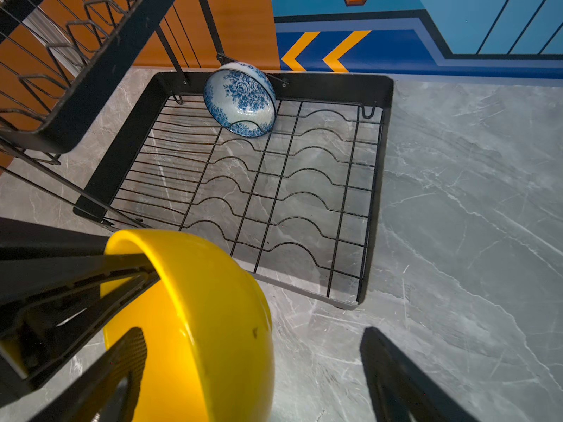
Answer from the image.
What depth would a depth sensor at the camera report for the surface at (62, 215), in inches?
16
How much distance lies between the surface at (201, 119) and the surface at (363, 378), point to point, in inches?
18
Depth of the surface at (145, 350) from the viewer, in inches?
3
